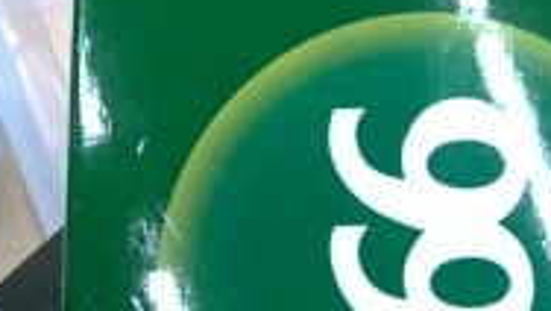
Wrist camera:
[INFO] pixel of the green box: (426, 206)
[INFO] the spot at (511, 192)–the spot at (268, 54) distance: 30mm
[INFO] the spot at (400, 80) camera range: 68mm
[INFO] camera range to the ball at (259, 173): Ball not visible
